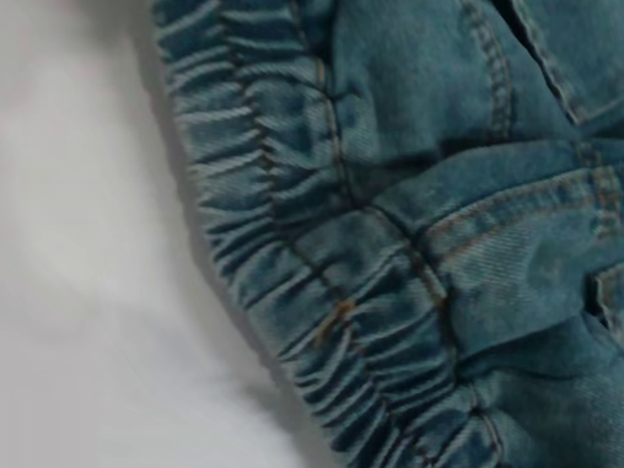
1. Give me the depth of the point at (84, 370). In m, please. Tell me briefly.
Somewhere near 0.19 meters.
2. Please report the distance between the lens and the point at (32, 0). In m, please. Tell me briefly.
I'd estimate 0.20 meters.
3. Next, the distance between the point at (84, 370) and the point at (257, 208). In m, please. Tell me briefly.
That's roughly 0.06 meters.
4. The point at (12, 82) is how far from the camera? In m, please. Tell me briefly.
Around 0.19 meters.
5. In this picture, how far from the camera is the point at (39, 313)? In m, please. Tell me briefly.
That's 0.19 meters.
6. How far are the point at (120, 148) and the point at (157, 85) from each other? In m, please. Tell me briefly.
It comes to 0.02 meters.
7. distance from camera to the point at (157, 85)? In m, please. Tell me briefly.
Its depth is about 0.21 meters.
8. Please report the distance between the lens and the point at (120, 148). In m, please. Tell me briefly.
Roughly 0.21 meters from the viewpoint.
